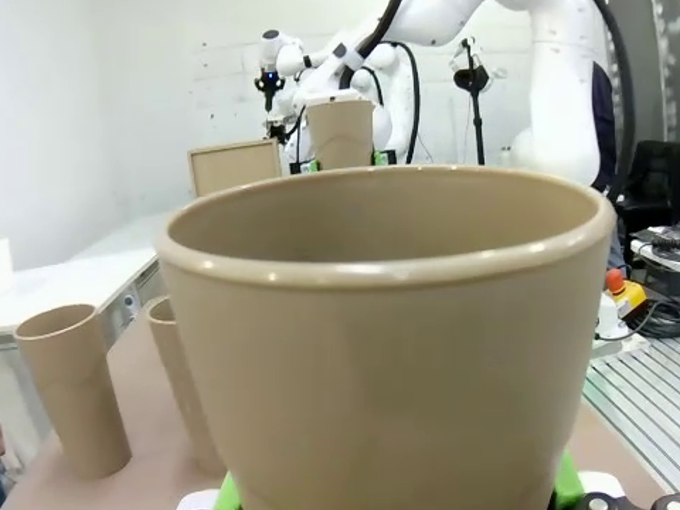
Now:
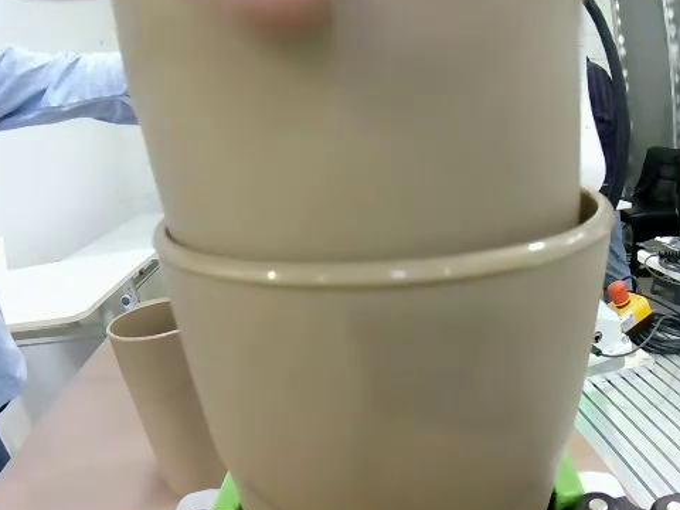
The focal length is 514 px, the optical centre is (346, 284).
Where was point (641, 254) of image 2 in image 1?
[634, 244]
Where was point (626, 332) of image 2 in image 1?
[622, 317]
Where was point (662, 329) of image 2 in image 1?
[656, 314]
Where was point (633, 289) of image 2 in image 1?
[628, 277]
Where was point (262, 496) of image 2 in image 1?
on the gripper
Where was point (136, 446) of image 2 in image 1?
[164, 432]
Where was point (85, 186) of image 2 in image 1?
[83, 188]
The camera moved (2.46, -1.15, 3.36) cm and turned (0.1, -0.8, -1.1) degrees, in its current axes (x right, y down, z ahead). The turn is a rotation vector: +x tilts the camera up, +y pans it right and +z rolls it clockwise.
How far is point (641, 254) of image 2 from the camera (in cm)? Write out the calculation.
Same point in image 1: (634, 244)
Lens distortion: too large to triangulate
Depth by eye: about 107.6 cm
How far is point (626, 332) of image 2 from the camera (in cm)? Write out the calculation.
Same point in image 1: (622, 317)
Lens distortion: too large to triangulate
Depth by eye: about 87.8 cm
